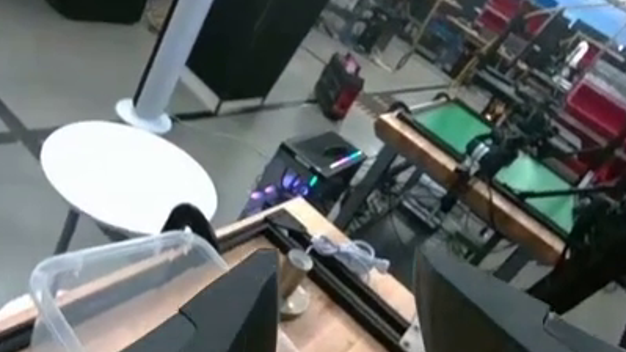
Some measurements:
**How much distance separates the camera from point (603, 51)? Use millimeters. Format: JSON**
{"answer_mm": 4608}

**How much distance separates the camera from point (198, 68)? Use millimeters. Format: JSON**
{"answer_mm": 3453}

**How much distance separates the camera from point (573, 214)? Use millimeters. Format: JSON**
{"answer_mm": 1999}

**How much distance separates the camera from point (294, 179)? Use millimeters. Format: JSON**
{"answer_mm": 2082}

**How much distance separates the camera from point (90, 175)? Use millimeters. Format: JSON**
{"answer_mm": 1096}

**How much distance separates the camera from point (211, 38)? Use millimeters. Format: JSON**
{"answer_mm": 3356}

